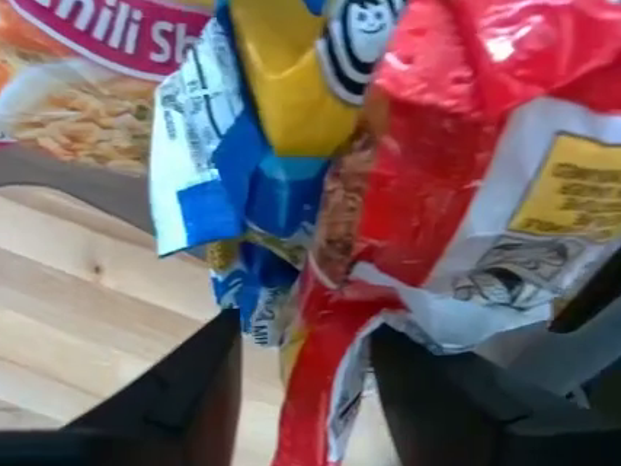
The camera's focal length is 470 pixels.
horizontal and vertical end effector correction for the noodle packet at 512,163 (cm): right by 1.8, then up by 4.6
